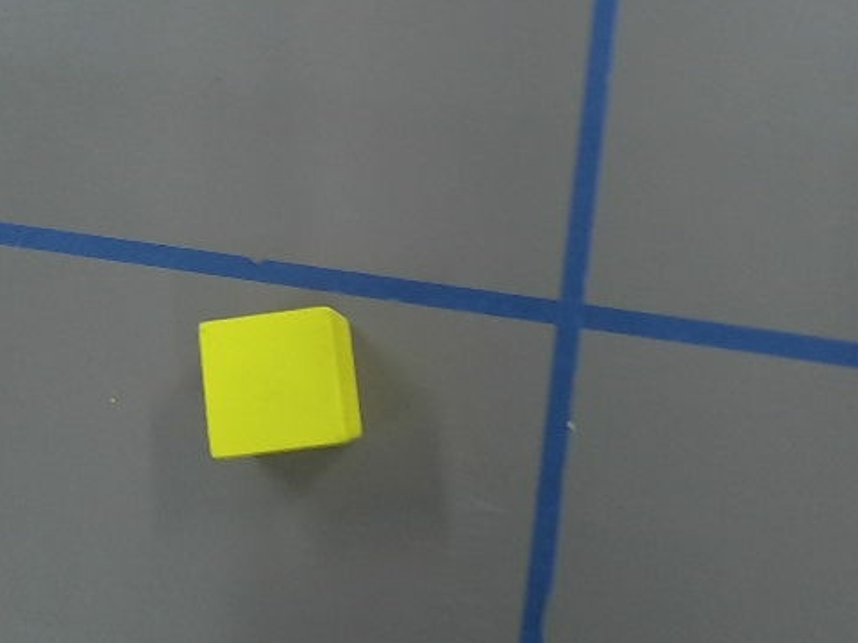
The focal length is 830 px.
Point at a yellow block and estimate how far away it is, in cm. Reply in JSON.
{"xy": [281, 388], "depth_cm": 29.6}
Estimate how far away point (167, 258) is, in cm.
36.1
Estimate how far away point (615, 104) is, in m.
0.346
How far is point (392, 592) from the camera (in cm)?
33.3
